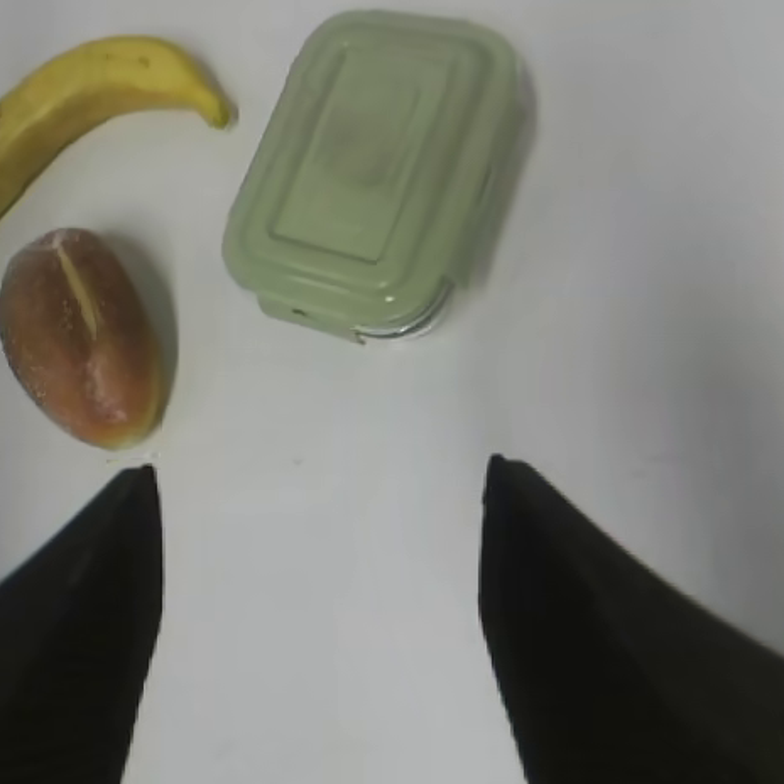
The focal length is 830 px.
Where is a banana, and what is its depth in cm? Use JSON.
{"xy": [107, 78], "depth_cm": 44.8}
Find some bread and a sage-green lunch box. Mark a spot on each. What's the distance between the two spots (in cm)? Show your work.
Bread: at (76, 335), depth ~ 36.9 cm
Sage-green lunch box: at (365, 210), depth ~ 34.0 cm
Gap across the image ~ 13.7 cm
Depth gap = 36.9 - 34.0 = 2.9 cm
Distance = sqrt(gap across the image**2 + depth gap**2) = sqrt(13.7**2 + 2.9**2) = 14.0 cm
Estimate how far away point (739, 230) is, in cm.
34.5
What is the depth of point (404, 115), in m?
0.348
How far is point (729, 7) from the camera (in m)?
0.377
